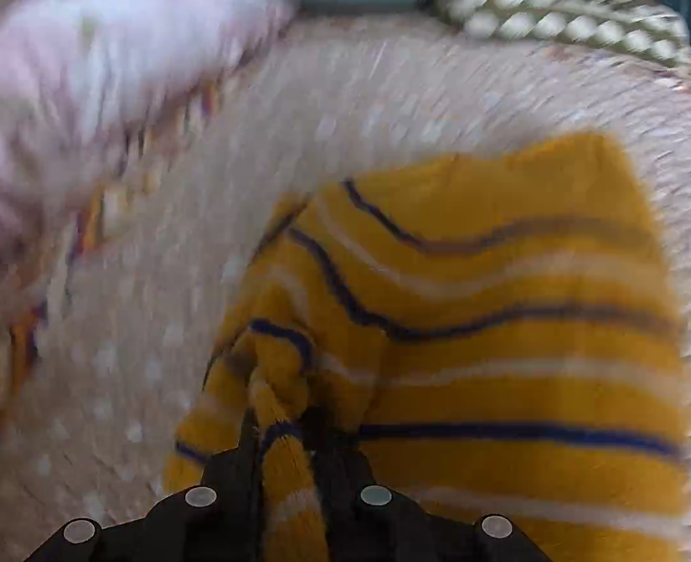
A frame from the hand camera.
farther of the spot at (107, 246) and the spot at (393, 101):
spot at (393, 101)
the spot at (208, 246) distance to camera (mm):
242
depth reading for the spot at (448, 556) (mm):
61
point-to-point distance the spot at (107, 246)–the spot at (393, 101) (mm):
278
range to the spot at (84, 460) (mm):
153
camera depth of the spot at (161, 364) (mm):
187
the spot at (316, 34) depth from viewpoint (mm):
549
